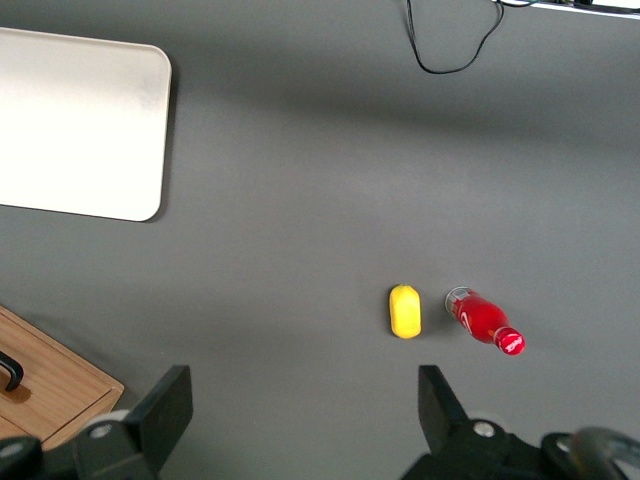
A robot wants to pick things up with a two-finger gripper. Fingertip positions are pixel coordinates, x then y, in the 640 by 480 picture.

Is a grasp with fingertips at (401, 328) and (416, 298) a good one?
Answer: No

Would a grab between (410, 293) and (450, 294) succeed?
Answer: No

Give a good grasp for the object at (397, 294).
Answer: [[383, 310], [422, 308]]

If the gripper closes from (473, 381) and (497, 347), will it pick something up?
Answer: No

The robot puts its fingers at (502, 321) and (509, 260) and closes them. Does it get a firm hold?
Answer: No

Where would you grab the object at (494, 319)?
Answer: [[485, 348], [512, 316]]

